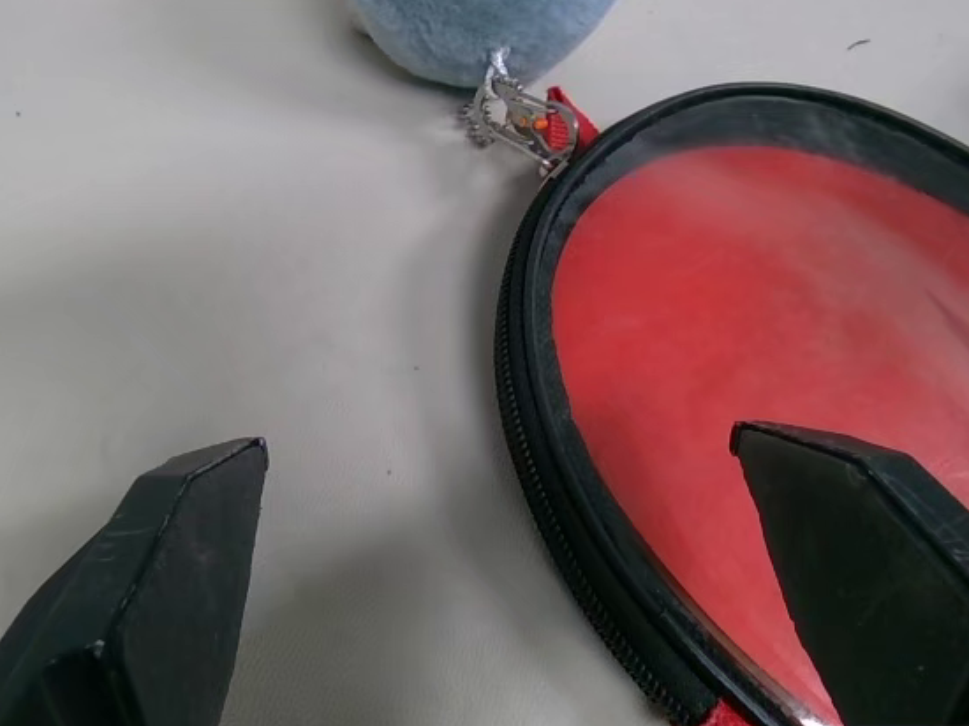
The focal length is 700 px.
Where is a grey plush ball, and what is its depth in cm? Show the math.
Pixel: (437, 9)
Endpoints: (358, 17), (601, 17)
Size in pixels = 601 − 358 = 243 px
Physical size ≈ 5.7 cm
Depth = focal length × physical size ÷ size in pixels = 700 × 5.7 ÷ 243 = 16.4 cm
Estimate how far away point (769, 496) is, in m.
0.095
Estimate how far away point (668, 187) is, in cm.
17.0
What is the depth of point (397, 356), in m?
0.143
